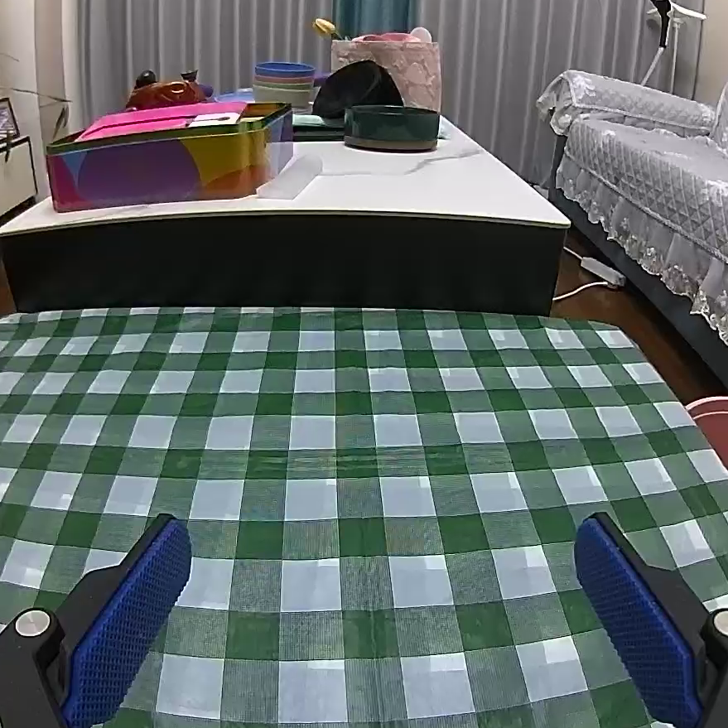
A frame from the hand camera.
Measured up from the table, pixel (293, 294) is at 1.6 cm.
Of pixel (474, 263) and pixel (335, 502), pixel (335, 502) is lower.
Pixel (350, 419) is 0.0 cm above the table.
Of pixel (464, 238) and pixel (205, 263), pixel (205, 263) is lower.
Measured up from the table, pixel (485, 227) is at 8.9 cm.
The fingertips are 13.0 cm off the table.
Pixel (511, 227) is 9.1 cm above the table.
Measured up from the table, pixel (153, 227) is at 8.7 cm.
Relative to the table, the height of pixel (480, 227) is 8.9 cm.
